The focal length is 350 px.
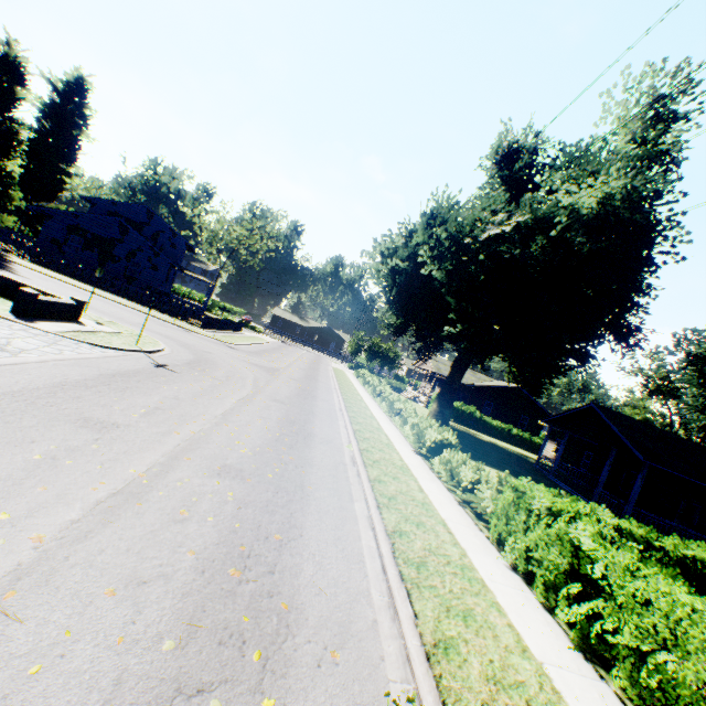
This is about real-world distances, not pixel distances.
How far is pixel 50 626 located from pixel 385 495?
692 centimetres

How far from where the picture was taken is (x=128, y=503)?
5.01 meters

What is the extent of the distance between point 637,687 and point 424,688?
3218mm

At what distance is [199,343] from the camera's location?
22109mm

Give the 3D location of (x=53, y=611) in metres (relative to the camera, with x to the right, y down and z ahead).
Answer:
(-2.71, 2.34, 3.20)

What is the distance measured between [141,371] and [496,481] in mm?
11705

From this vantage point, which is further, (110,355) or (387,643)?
(110,355)

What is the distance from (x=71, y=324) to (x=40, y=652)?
14.0 metres

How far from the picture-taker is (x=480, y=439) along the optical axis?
32125mm

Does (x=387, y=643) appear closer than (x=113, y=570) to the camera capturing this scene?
No

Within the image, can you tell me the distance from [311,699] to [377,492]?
5703 mm

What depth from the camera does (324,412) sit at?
16.8m

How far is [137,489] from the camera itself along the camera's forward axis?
541 cm

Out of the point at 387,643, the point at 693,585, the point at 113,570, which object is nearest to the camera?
the point at 113,570

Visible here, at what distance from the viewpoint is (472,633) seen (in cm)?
503

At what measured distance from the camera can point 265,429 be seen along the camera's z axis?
10.7 m

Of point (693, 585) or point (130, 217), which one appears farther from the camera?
point (130, 217)

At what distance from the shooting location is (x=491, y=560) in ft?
25.1

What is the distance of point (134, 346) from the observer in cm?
1403

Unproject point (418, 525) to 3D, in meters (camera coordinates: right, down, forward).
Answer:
(1.48, 3.89, 7.95)

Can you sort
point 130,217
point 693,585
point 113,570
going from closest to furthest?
point 113,570, point 693,585, point 130,217

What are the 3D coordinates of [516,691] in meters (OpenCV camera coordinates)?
(2.00, 4.12, 4.30)

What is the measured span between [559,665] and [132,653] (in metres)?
5.63
